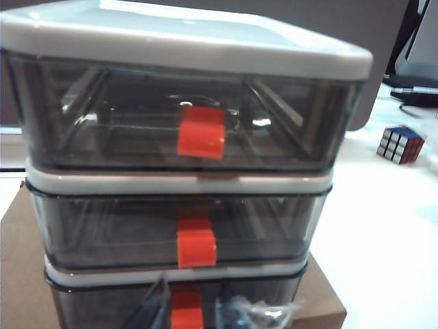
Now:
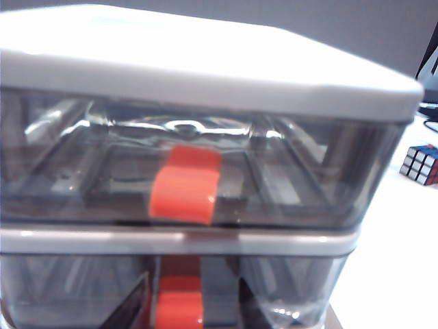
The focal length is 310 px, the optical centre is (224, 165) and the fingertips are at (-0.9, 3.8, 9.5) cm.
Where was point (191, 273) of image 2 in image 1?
[202, 217]
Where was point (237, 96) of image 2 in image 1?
[234, 61]
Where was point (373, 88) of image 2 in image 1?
[338, 54]
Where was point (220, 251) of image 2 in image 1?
[226, 190]
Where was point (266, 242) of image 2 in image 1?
[262, 182]
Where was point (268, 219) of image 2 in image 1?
[262, 165]
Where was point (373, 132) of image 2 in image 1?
[340, 90]
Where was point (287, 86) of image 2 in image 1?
[273, 53]
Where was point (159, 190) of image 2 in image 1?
[183, 133]
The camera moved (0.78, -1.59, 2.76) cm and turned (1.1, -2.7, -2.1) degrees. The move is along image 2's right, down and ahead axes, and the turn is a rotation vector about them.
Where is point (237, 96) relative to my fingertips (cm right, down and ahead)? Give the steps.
In image 1: (234, 61)
Lens distortion: small
Without the rotation = (234, 61) rotated by (-1.1, 2.7, 2.1) degrees = (252, 68)
Parallax in y = 68 - 96 = -28 px
Pixels from centre = 68 - 165 = -97 px
Depth = (focal length · move down - pixels from centre · move ahead) / parallax = (310 · (-1.59) - (-97) · 2.76) / (-28) = (-492.9 - (-267.72)) / (-28) = -225.18 / (-28) = 8.0 cm
Right of the camera = (x - centre x) · depth / focal length = (237 - 224) · 8.0 / 310 = 0.3 cm
Down from the camera = (y - centre y) · depth / focal length = (96 - 165) · 8.0 / 310 = -1.8 cm
Offset = (right, down, depth) - fingertips = (0.3, -1.8, 8.0) - (-0.9, 3.8, 9.5) = (1.2, -5.6, -1.5) cm
If I closed now, would that point be between the fingertips? no
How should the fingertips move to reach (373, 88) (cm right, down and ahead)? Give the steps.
In image 1: (338, 54)
Lens distortion: small
Without the rotation = (338, 54) rotated by (-1.1, 2.7, 2.1) degrees = (358, 63)
Parallax in y = 63 - 88 = -25 px
Pixels from centre = 63 - 165 = -102 px
Depth = (focal length · move down - pixels from centre · move ahead) / parallax = (310 · (-1.59) - (-102) · 2.76) / (-25) = (-492.9 - (-281.52)) / (-25) = -211.38 / (-25) = 8.5 cm
Right of the camera = (x - centre x) · depth / focal length = (373 - 224) · 8.5 / 310 = 4.1 cm
Down from the camera = (y - centre y) · depth / focal length = (88 - 165) · 8.5 / 310 = -2.1 cm
Offset = (right, down, depth) - fingertips = (4.1, -2.1, 8.5) - (-0.9, 3.8, 9.5) = (5.0, -5.9, -1.0) cm
If I closed now, would that point be between the fingertips? no
